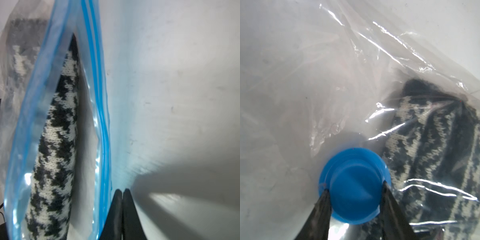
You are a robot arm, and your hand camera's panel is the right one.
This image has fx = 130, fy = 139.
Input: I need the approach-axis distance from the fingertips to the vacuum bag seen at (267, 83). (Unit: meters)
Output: 0.024 m
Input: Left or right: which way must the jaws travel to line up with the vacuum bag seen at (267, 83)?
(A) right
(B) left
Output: B
